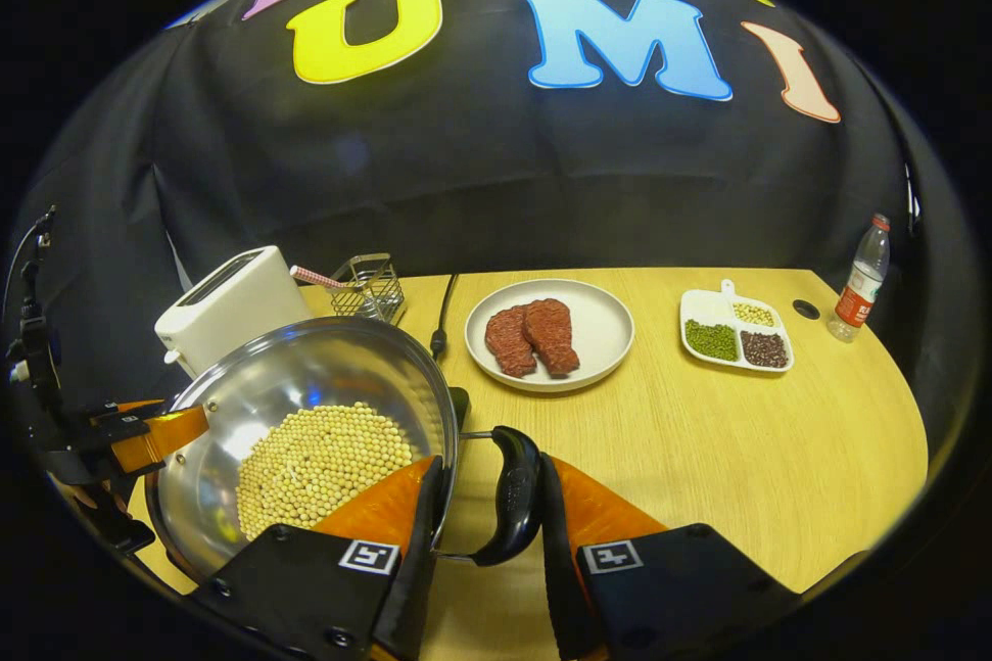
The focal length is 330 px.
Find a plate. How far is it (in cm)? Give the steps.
Position in the image: (602, 318)
Edges: (465, 335), (633, 335)
Size in the image = 633 - 465 = 168 px
Physical size ≈ 21.1 cm
Distance from the camera = focal length * physical size / size in the image = 330 * 21.1 / 168 = 41.4 cm
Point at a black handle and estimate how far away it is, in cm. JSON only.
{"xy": [520, 474], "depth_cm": 11.9}
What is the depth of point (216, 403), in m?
0.21
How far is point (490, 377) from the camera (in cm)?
37.4
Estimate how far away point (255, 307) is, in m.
0.36
